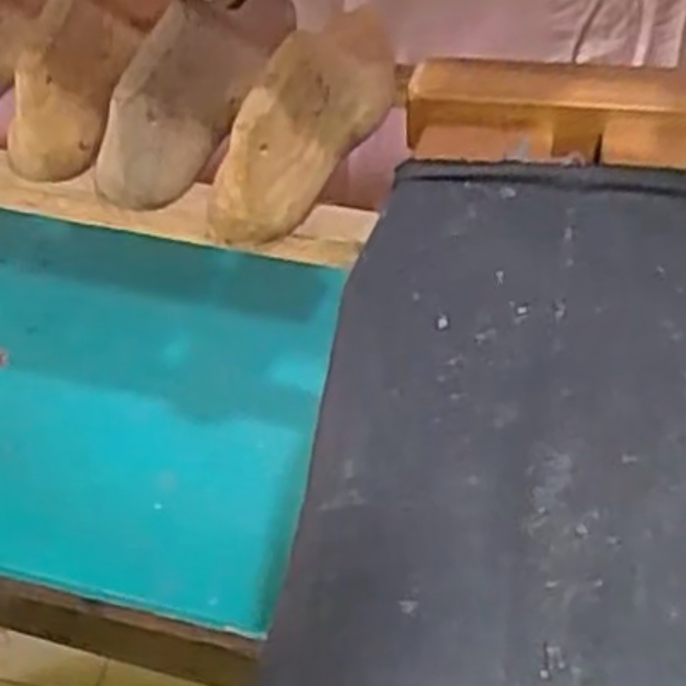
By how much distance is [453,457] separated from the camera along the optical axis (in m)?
0.513

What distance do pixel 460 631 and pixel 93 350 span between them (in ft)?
1.861

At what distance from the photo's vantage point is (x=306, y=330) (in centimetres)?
94.7

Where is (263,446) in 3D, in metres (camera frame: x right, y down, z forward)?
(-0.063, 0.081, 0.870)

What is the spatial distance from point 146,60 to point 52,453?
0.351m

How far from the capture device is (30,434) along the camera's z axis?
89.3cm

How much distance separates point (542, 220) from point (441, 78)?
0.447 feet

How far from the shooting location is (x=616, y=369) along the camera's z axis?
548mm

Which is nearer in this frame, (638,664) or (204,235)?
(638,664)

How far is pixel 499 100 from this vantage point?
0.703 metres

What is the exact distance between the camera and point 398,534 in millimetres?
482

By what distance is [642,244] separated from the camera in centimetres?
61.4

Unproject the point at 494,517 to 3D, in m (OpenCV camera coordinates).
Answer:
(0.067, 0.077, 0.494)

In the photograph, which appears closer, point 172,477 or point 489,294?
point 489,294

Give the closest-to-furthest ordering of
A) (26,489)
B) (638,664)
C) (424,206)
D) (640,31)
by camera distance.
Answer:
(638,664)
(424,206)
(26,489)
(640,31)

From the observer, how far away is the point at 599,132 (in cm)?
68.8

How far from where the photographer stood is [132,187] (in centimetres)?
68.0

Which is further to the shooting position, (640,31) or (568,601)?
(640,31)

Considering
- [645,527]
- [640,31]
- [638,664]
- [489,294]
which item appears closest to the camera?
[638,664]

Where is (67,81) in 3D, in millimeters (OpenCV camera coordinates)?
(-174, -165, 710)

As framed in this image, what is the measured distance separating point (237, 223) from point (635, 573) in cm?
30.6

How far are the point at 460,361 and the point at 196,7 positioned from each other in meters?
0.323

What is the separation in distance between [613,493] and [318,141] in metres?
0.283
